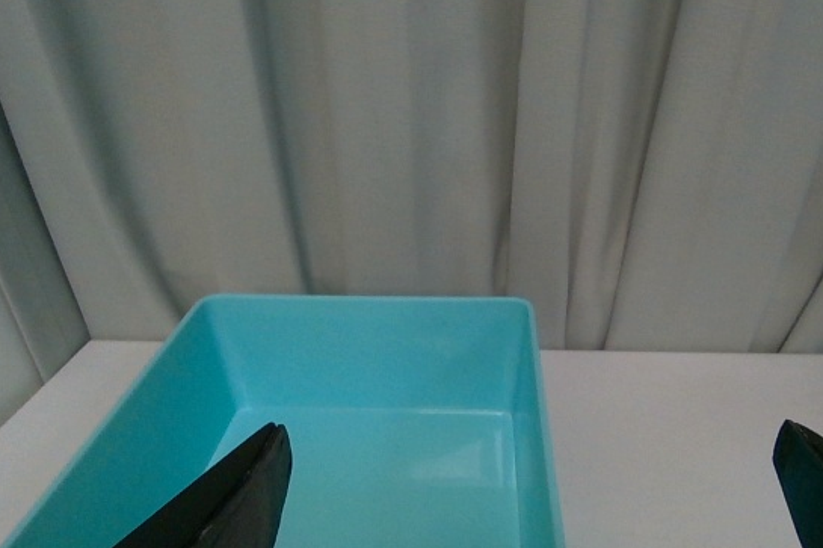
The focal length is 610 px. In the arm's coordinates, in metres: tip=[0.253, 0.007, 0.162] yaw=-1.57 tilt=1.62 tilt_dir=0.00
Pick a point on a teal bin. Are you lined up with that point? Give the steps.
Teal bin: at (548, 504)
Where the gripper would land, going straight down: below the image
Error right in the image ≈ 0.031 m
Error up in the image ≈ 0.121 m
Image right, in the arm's axes = (cos(yaw), sin(yaw)) = (cos(-1.57), sin(-1.57)) = (0.001, -1.000)
Image up, in the arm's axes = (-sin(yaw), cos(yaw)) = (1.000, 0.001)
Move = error right × image right + error up × image up = 0.031 × (0.001, -1.000) + 0.121 × (1.000, 0.001) = (0.121, -0.031) m
New position = tip + move = (0.253, 0.007) + (0.121, -0.031) = (0.374, -0.024) m
Length of the move = √(0.121² + (-0.031)²) = 0.125 m
Lined up (within 0.02 m)? 0.125 ≥ 0.02, so no
